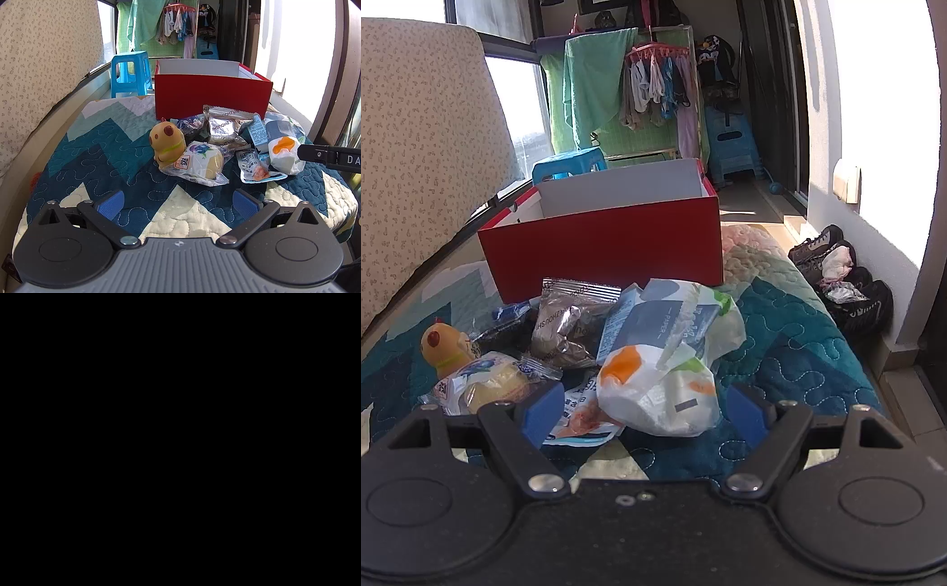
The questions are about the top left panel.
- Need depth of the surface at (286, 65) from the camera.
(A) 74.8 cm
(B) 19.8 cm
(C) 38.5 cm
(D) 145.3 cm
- (A) 74.8 cm
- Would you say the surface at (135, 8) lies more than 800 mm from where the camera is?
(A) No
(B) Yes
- (B) Yes
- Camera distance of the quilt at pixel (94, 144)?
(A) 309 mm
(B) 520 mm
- (A) 309 mm
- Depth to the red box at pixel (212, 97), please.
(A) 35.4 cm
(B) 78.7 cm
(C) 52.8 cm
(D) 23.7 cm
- (A) 35.4 cm
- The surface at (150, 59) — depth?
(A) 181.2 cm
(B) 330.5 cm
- (A) 181.2 cm
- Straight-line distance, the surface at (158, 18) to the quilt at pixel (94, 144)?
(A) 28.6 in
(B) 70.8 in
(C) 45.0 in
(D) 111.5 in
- (B) 70.8 in
